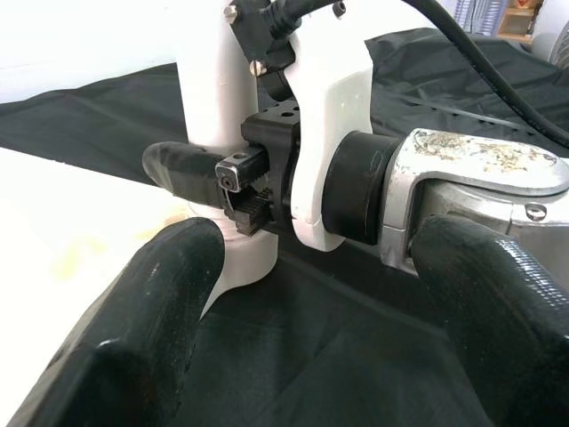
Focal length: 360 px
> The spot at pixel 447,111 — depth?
Around 0.553 m
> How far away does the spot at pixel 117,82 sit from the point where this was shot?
Around 0.581 m
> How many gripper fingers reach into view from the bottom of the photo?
Two
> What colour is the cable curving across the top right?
Black
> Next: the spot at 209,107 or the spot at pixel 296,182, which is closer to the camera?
The spot at pixel 296,182
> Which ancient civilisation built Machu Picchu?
Machu Picchu was built by the Inca in the fifteenth century.
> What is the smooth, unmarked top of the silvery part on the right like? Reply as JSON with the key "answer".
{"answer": "It isn't smooth and unmarked; the top of the silvery part has rough, brownish worn patches."}
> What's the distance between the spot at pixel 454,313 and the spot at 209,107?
Around 0.134 m
